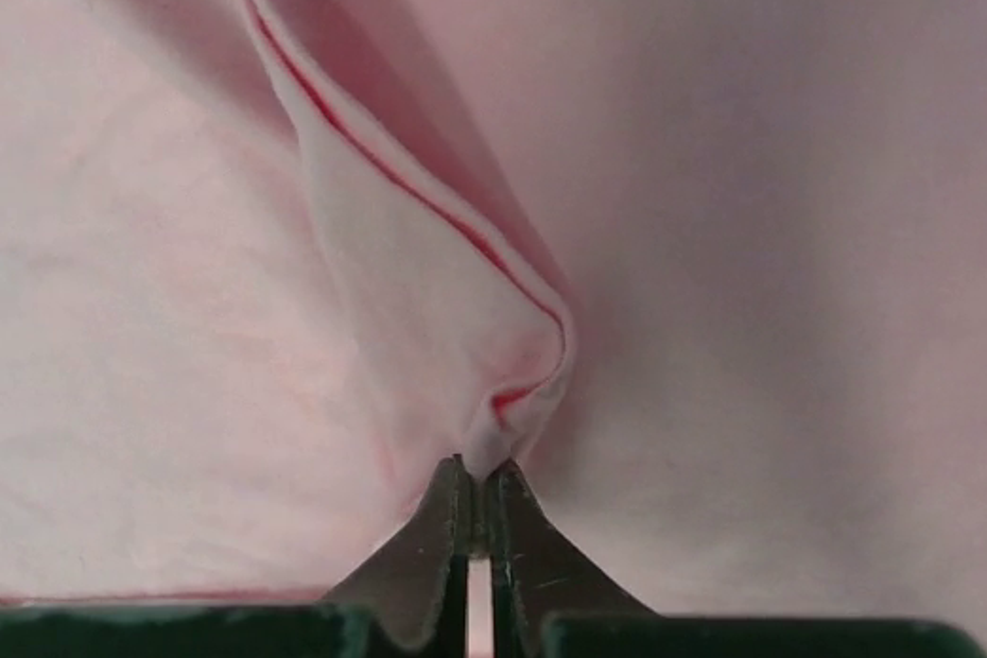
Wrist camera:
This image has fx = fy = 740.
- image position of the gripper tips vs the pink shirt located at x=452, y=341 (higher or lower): lower
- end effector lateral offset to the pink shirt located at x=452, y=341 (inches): 0.2 to the left
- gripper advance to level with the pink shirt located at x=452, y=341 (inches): 0.7
